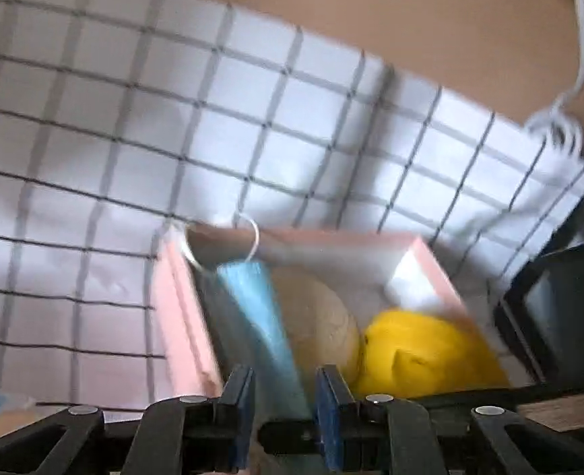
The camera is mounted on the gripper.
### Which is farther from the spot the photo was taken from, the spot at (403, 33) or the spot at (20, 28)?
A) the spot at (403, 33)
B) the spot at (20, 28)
A) the spot at (403, 33)

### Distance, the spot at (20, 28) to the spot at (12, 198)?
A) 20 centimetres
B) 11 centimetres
B) 11 centimetres

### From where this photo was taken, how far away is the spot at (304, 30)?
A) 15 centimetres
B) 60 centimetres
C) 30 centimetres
C) 30 centimetres

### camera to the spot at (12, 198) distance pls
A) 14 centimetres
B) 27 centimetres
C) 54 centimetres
B) 27 centimetres

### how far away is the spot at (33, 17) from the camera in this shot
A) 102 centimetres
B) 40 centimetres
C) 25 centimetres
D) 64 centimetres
C) 25 centimetres

